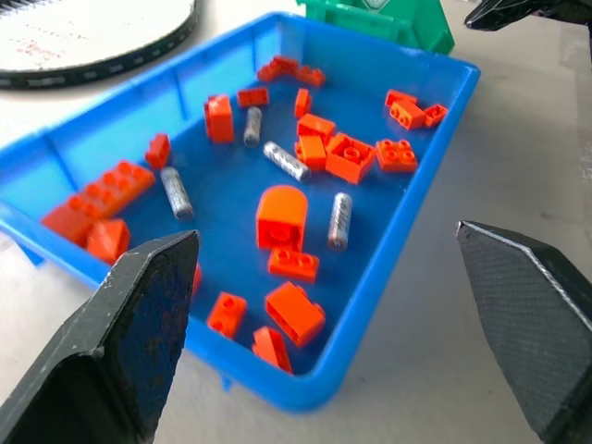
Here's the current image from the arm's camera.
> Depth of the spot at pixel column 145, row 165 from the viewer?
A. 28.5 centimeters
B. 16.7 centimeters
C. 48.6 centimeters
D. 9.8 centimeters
A. 28.5 centimeters
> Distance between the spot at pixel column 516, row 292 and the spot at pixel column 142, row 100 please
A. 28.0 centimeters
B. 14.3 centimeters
A. 28.0 centimeters
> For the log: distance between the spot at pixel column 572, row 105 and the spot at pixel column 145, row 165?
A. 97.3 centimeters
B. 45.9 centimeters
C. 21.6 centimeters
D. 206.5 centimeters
B. 45.9 centimeters
